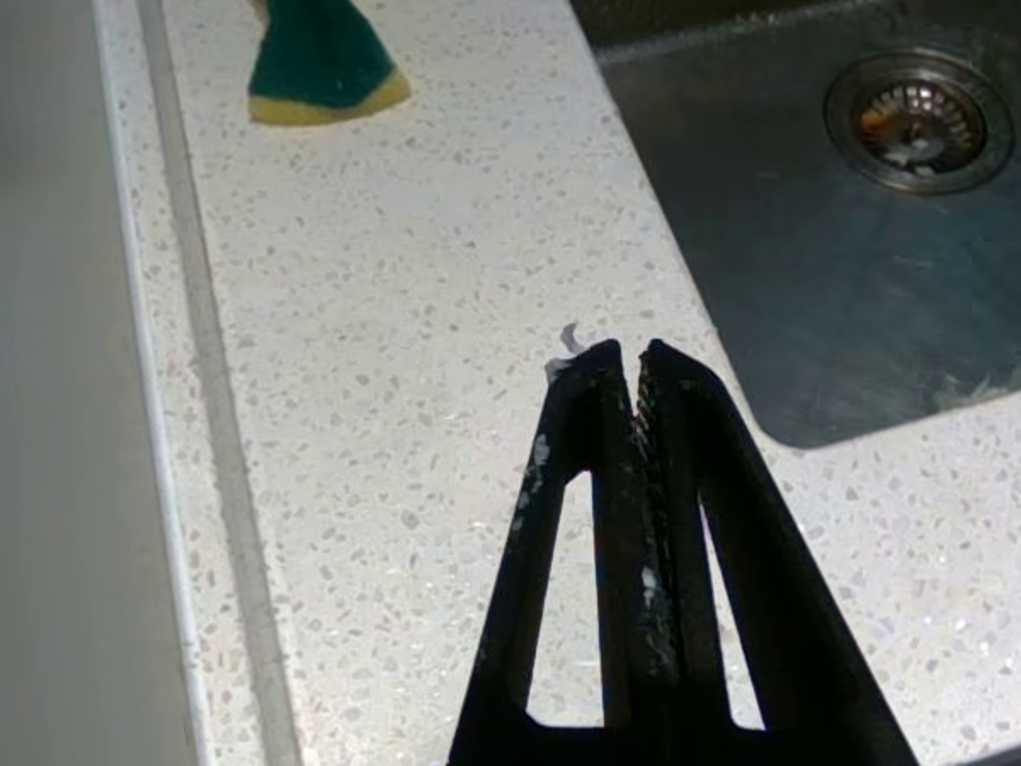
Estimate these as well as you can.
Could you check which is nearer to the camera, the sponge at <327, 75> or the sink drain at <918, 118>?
That's the sponge.

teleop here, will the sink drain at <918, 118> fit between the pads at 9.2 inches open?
yep

